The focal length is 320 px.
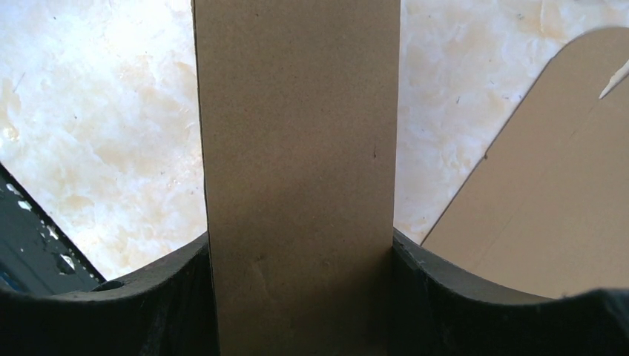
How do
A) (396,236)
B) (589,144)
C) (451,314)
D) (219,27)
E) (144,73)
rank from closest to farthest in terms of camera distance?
(451,314), (219,27), (396,236), (144,73), (589,144)

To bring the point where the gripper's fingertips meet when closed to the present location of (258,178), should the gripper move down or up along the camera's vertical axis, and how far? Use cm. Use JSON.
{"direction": "up", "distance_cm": 2.1}

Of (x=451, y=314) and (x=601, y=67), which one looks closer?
(x=451, y=314)

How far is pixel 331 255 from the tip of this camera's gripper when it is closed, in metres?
0.046

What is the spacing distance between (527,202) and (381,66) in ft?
0.908

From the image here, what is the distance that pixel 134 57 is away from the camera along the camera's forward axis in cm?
26.0

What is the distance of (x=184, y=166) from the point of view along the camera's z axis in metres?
0.280

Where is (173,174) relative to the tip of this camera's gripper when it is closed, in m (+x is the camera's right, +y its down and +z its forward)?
(-0.120, -0.025, 0.133)

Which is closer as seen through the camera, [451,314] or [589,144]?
[451,314]

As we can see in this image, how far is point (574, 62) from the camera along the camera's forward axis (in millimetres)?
277

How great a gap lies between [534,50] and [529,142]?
7.9cm

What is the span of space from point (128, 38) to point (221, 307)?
25.1 centimetres

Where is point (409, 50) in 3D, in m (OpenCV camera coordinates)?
(0.079, -0.109, 0.269)

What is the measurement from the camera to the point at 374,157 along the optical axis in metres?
0.101

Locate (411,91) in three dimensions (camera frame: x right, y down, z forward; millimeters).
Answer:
(83, -76, 276)

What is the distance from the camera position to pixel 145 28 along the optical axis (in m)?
0.256

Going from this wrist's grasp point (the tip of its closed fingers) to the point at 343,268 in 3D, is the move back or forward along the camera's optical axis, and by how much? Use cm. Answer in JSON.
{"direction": "back", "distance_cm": 4.4}

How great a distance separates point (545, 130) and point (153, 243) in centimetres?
37.2

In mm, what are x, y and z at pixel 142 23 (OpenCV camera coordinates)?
(-139, -126, 255)

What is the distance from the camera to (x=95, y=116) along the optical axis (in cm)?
26.8

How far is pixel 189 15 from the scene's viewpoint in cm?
25.5

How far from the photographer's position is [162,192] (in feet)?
0.933

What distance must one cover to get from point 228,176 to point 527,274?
0.334 meters

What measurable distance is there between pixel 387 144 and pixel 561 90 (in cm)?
27.4

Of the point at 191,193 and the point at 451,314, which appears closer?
the point at 451,314

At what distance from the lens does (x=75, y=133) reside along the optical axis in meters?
0.270

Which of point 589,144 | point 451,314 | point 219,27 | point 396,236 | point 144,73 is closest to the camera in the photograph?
point 451,314
